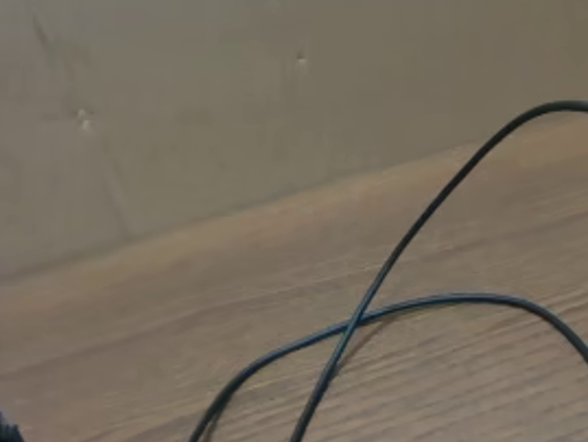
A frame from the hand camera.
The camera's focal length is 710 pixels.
depth from camera for pixel column 169, row 176
Roughly is fine.
Around 64 centimeters.
depth from camera for pixel column 584, row 307
Roughly is fine.
Around 39 centimeters.
depth from camera for pixel column 143, row 171
Roughly is fine.
Around 64 centimeters.
